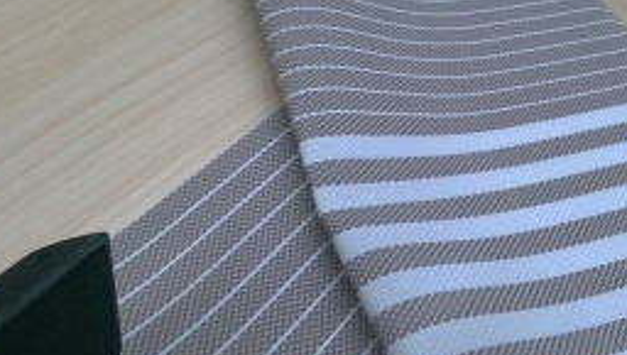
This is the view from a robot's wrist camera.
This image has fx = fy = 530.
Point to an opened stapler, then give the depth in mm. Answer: There isn't an opened stapler in this view.
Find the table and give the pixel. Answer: (18, 79)
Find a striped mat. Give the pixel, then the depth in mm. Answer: (493, 179), 239 mm
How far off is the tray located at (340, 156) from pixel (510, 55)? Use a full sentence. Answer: I can't tell, because I don't see any tray.
